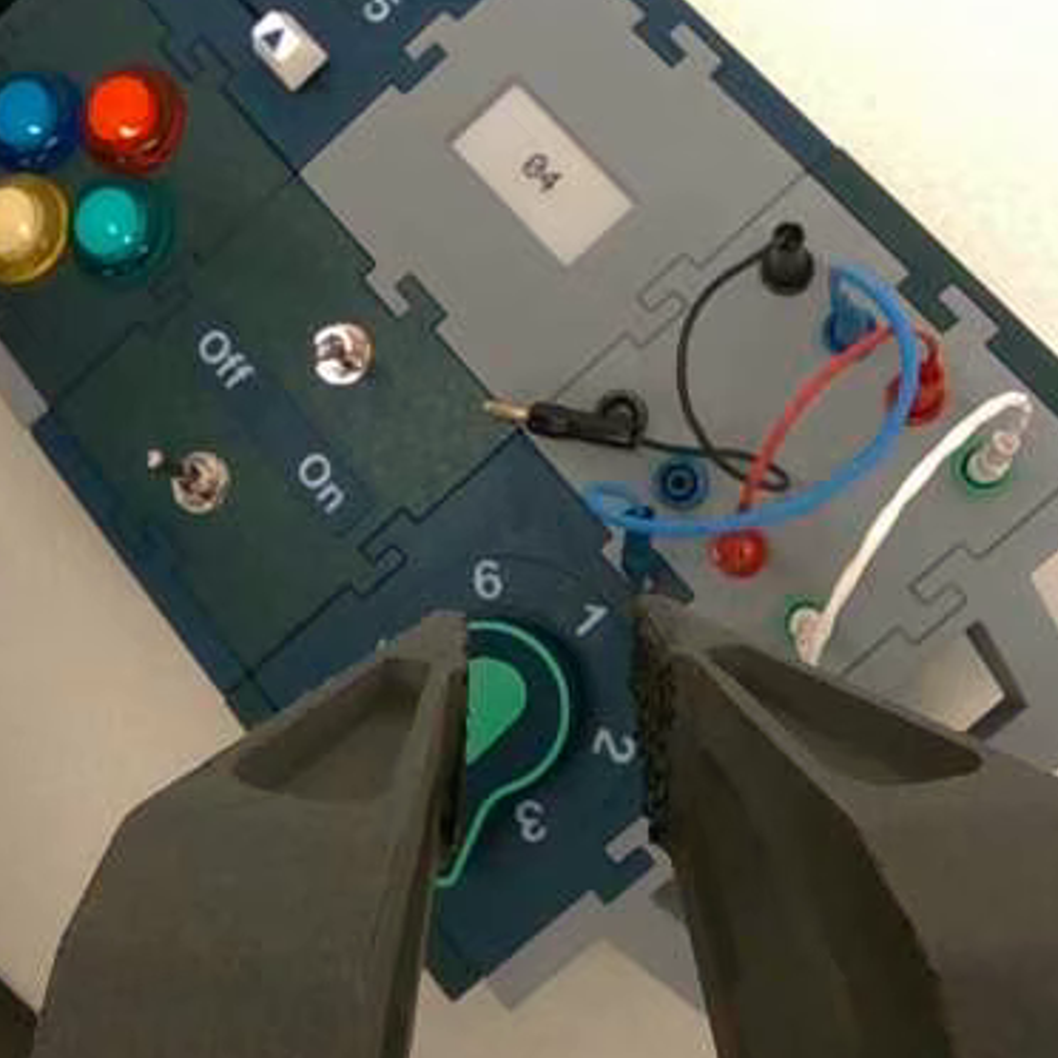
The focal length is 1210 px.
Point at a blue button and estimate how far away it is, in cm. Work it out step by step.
Position in the image: (32, 109)
Opposite edges: (31, 75), (31, 169)
Apparent size = 169 - 75 = 94 px
True size ≈ 2.8 cm
Distance = focal length * true size / apparent size = 1210 * 2.8 / 94 = 36.0 cm
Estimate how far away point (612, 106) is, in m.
0.33
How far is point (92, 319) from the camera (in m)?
0.35
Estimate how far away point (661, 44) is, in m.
0.32
